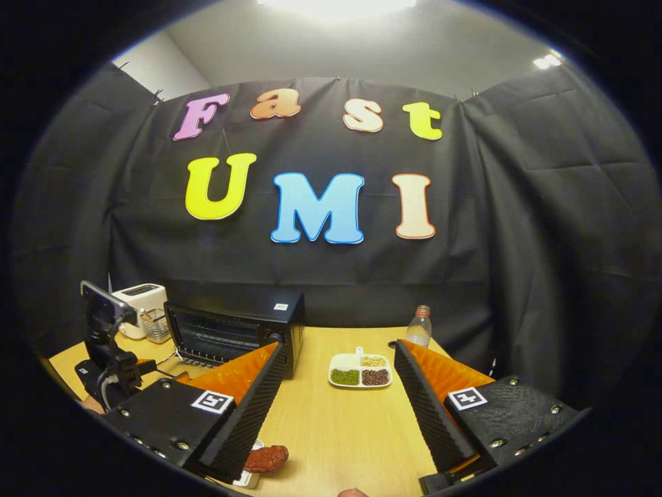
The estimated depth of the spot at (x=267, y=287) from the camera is 83.2 centimetres.
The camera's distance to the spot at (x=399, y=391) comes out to 38.7 centimetres.
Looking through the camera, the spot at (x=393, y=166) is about 82.1 centimetres away.
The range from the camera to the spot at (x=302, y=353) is 57.8 centimetres.
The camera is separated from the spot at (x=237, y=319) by 42.3 centimetres.
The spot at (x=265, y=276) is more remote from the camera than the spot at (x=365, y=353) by 25.4 centimetres.
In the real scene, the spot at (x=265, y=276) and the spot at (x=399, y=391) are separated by 65.2 centimetres, point to point.
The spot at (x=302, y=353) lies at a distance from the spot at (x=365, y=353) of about 18.4 centimetres.
